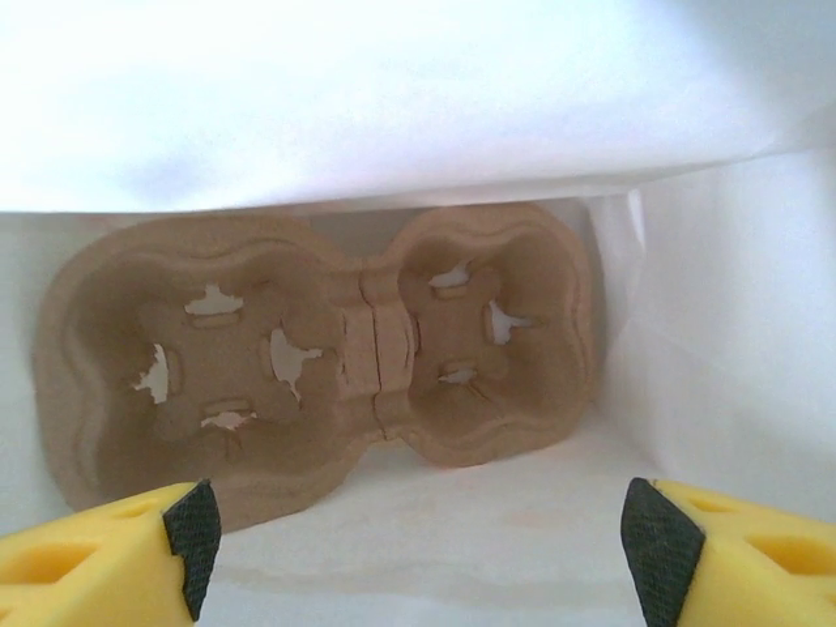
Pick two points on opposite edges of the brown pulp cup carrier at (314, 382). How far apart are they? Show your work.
Real size ≈ 9.8 cm
Edge pixels: (308, 228), (319, 498)
Size in the image = √((319 - 308)² + (498 - 228)²) = 270 px
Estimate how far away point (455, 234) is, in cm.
20.6
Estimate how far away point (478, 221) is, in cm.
20.8
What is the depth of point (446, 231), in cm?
20.3
